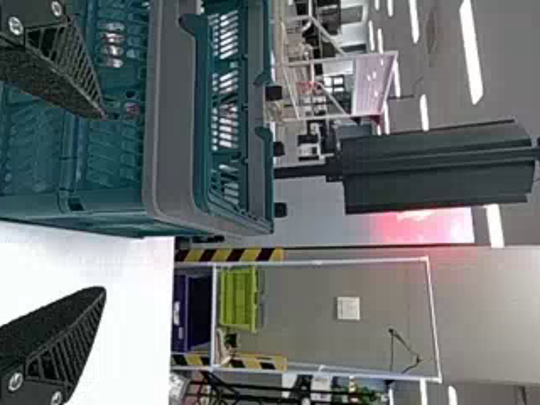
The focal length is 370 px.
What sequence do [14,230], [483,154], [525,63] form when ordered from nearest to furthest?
[14,230], [483,154], [525,63]

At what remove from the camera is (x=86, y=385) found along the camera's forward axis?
1.558ft

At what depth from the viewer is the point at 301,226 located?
2.332 m

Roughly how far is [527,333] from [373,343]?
2.507ft

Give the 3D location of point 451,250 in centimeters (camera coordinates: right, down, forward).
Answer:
(101.5, 27.1, 212.1)

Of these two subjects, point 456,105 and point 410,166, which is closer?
point 410,166

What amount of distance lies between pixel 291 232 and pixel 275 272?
27.1 centimetres

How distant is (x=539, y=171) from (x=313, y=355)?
2.334 metres

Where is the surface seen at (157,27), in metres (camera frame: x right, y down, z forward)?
(-0.099, -0.154, 0.314)

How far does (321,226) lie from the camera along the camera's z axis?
90.82 inches

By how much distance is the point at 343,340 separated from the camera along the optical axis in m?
2.136

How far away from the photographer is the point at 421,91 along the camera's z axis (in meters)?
5.624

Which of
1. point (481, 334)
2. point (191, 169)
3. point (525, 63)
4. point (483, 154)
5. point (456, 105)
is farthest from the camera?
point (456, 105)

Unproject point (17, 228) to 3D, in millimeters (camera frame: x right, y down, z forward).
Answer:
(-276, 29, 382)

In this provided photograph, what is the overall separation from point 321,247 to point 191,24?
206.4cm

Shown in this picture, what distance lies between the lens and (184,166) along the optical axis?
0.296 metres

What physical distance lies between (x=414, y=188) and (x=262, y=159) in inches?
43.86

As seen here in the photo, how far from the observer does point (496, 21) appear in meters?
3.800

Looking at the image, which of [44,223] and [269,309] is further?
[269,309]

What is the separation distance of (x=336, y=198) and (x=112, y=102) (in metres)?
2.075

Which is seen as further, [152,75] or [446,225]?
[446,225]

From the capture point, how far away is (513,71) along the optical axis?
3.432 metres

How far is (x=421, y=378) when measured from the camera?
1818mm
